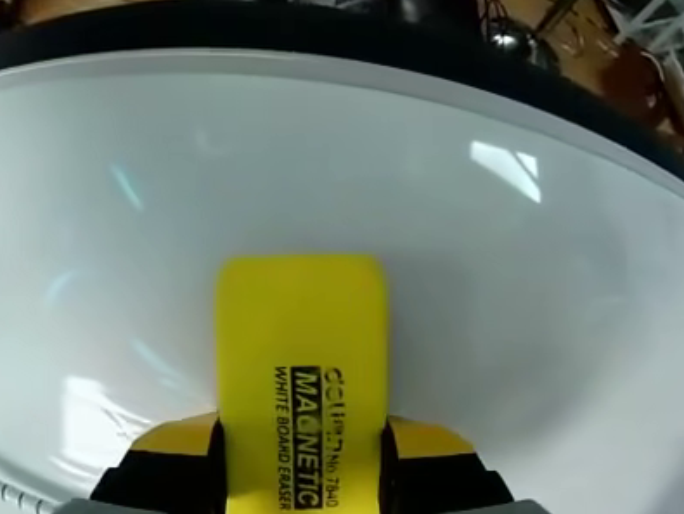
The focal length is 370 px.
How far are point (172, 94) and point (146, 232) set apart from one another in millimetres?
64

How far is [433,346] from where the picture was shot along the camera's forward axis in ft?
0.432

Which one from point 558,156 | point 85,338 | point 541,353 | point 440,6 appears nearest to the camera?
point 85,338

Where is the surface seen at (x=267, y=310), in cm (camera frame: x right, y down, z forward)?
(-1.9, 1.4, 9.2)

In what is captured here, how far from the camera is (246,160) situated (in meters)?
0.135

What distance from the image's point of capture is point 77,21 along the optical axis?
5.48 inches

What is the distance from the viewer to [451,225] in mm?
142

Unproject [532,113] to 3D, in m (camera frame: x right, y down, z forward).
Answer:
(0.102, -0.075, 0.164)

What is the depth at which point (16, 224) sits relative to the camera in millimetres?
114

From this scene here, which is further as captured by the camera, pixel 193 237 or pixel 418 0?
pixel 418 0

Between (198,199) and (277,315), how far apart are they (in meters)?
0.064

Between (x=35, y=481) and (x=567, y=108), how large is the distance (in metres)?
0.333

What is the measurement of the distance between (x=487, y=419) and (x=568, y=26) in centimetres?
183.4

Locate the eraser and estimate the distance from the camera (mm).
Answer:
[300,411], 88 mm

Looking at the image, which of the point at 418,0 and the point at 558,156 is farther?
the point at 418,0

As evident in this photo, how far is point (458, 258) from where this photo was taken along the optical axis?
5.51 inches

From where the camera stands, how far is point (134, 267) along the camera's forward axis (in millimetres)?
120

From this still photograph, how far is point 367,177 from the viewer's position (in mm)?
141
